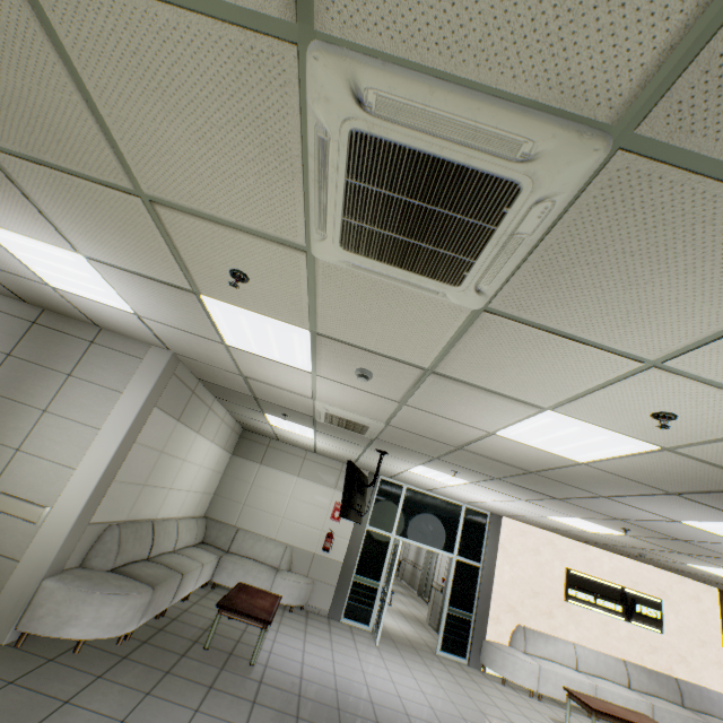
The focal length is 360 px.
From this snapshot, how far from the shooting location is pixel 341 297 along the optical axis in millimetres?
2357

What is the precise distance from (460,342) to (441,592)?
36.0ft

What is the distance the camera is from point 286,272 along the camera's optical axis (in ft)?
7.52

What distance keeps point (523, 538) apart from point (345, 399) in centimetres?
763

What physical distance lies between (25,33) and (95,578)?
4.83 m

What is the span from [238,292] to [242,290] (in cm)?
5

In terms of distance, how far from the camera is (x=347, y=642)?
689 cm

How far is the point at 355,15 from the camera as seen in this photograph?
102 cm

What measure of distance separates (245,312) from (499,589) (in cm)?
923

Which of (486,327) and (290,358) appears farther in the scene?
(290,358)

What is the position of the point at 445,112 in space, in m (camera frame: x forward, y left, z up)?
(1.14, -0.26, 0.78)

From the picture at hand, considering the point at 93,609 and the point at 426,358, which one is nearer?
the point at 426,358

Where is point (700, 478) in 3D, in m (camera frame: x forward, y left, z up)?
(3.23, -3.03, -1.04)

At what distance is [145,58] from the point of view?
1319mm

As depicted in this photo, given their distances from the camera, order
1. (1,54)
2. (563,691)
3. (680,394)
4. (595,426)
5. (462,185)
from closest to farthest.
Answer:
1. (462,185)
2. (1,54)
3. (680,394)
4. (595,426)
5. (563,691)

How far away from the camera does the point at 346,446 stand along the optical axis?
718cm

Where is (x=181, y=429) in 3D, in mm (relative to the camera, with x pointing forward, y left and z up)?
(5859, 2921, -1108)

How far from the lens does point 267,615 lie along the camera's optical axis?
16.7 ft

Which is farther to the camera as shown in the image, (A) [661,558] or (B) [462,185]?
(A) [661,558]

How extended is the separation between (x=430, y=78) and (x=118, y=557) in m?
5.88

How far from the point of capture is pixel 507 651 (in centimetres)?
768

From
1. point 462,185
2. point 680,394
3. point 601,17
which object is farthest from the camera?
point 680,394

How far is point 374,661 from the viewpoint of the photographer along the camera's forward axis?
6367 mm
